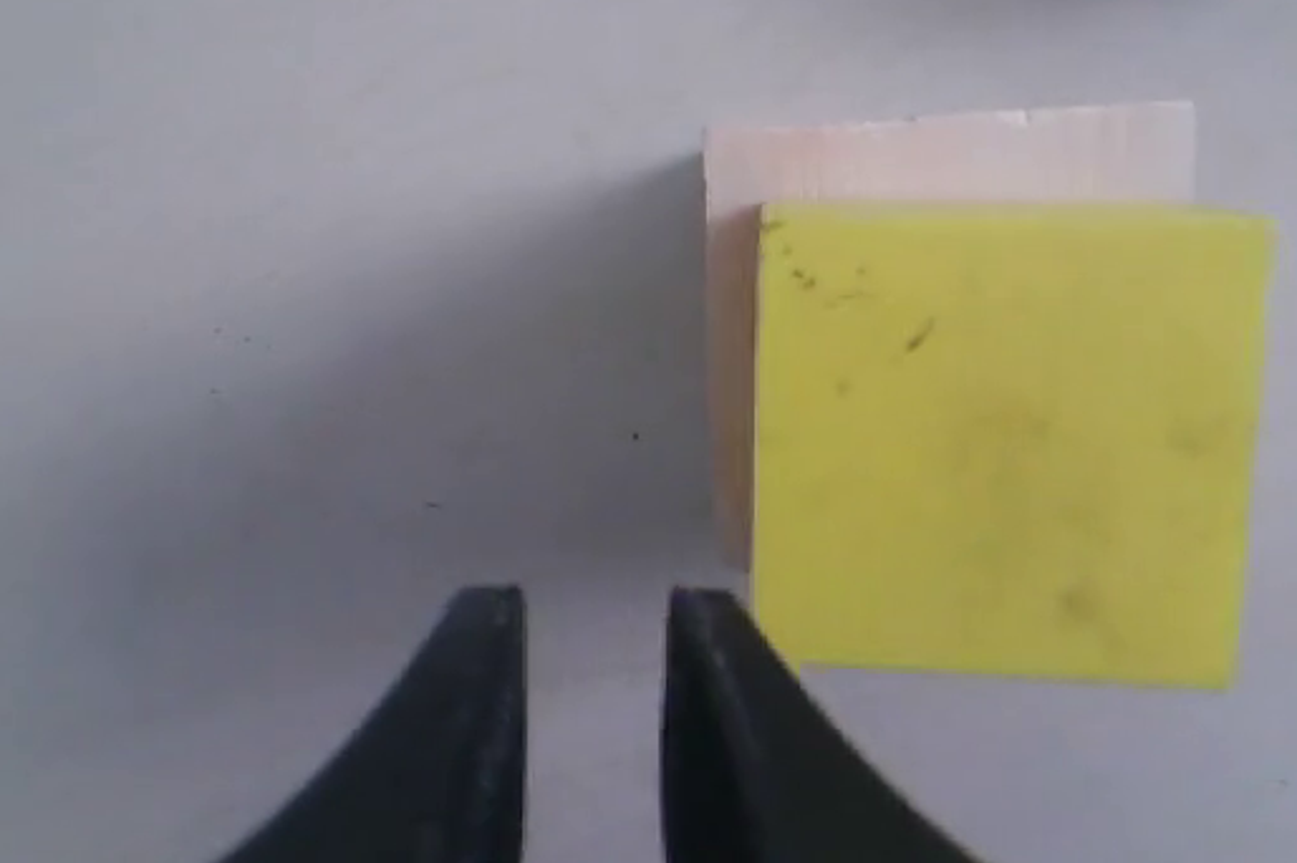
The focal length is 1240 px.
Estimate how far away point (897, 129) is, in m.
0.21
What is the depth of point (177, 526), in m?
0.33
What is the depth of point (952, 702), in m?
0.30
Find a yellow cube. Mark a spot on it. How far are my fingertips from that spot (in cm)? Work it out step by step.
Where the fingertips would meet: at (610, 681), depth ≈ 12.0 cm
Yellow cube: at (1010, 394), depth ≈ 16.1 cm
Ahead = object depth - fingertip depth = 16.1 - 12.0 = 4.1 cm
Right of the fingertips ≈ 5.2 cm
Down from the fingertips ≈ -2.6 cm
Straight-line distance = sqrt(ahead^2 + right^2 + down^2) = sqrt(4.1^2 + 5.2^2 + (-2.6)^2) = 7.1 cm
